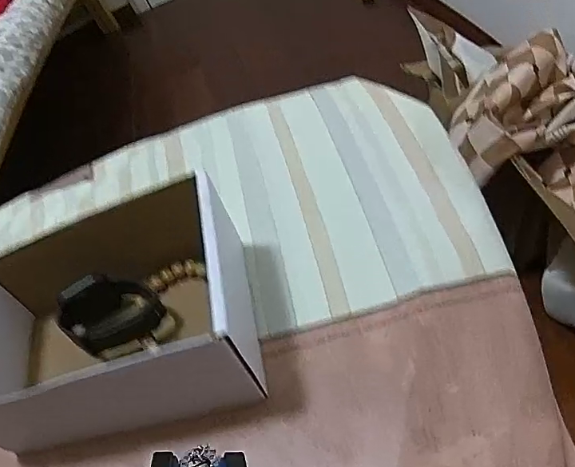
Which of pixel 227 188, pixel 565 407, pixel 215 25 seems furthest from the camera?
pixel 215 25

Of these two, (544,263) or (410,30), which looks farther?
(410,30)

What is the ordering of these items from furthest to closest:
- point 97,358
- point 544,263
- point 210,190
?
point 544,263 > point 97,358 > point 210,190

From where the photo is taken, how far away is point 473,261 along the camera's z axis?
0.28 m

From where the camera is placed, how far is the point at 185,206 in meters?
0.30

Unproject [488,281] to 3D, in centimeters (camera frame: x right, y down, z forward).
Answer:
(11.8, 2.3, 27.1)

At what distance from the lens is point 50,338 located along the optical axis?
0.32 meters

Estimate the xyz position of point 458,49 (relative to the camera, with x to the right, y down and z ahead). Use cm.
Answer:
(32.3, -35.1, 83.2)

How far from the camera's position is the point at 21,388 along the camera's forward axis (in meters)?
0.29

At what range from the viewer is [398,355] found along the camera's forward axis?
0.26 m

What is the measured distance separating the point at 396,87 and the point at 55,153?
104.3 centimetres

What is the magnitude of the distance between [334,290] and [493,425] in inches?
4.80

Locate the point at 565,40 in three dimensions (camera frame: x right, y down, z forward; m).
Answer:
(0.565, -0.412, 0.820)

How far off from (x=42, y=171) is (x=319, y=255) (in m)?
1.34

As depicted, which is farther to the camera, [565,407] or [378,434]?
[565,407]

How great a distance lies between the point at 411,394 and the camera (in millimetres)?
238

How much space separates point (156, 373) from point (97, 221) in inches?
4.83

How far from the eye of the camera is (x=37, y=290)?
1.057 ft

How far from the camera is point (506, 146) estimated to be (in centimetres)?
58.0

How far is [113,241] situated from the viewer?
0.31 metres

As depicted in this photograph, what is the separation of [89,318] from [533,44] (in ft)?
2.28

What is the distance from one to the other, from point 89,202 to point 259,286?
199mm

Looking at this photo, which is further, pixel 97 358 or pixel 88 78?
pixel 88 78
